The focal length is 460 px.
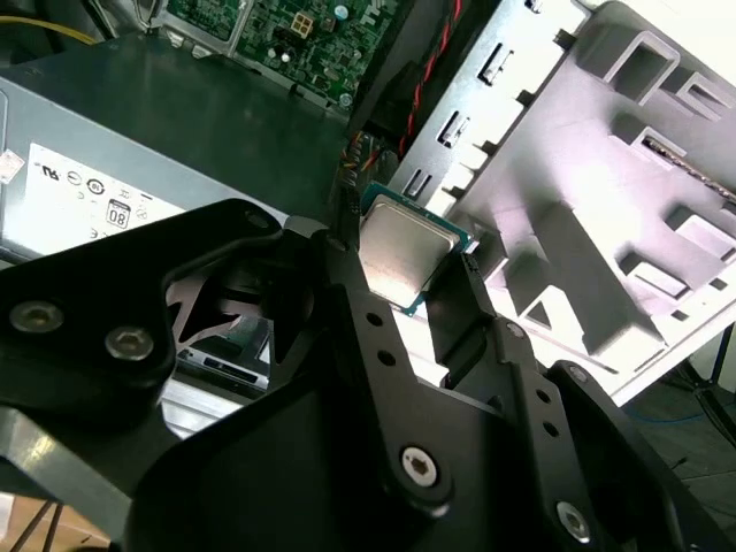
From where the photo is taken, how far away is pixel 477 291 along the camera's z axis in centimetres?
13.4

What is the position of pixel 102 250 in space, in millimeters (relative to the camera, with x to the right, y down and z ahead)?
(-46, -4, 79)

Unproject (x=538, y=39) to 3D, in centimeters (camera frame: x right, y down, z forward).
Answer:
(4.9, -6.6, 12.8)

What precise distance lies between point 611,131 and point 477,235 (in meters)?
0.11

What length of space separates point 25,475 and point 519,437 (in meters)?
0.08

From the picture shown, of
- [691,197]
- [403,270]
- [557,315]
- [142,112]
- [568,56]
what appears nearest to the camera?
[403,270]

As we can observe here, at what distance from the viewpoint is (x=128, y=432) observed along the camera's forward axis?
0.208 feet

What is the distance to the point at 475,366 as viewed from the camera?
11.7cm

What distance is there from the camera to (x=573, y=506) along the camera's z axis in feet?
0.23

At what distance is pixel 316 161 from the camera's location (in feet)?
0.77

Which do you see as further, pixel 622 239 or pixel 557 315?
pixel 557 315

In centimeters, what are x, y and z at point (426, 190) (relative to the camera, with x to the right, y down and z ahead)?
(2.0, -2.9, 15.7)

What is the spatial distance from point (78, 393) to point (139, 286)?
0.068 feet

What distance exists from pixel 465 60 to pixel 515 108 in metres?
0.19

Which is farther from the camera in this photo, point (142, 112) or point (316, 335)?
point (142, 112)

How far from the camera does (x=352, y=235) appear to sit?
122 millimetres

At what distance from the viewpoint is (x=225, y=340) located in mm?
220

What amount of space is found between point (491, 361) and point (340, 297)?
43 mm

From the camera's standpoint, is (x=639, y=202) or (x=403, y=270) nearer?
(x=403, y=270)

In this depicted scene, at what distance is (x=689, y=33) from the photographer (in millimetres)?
271

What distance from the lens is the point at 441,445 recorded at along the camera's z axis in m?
0.07

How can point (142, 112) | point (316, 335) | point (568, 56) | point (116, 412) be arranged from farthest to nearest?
point (568, 56)
point (142, 112)
point (316, 335)
point (116, 412)

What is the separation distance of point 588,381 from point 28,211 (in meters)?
0.21
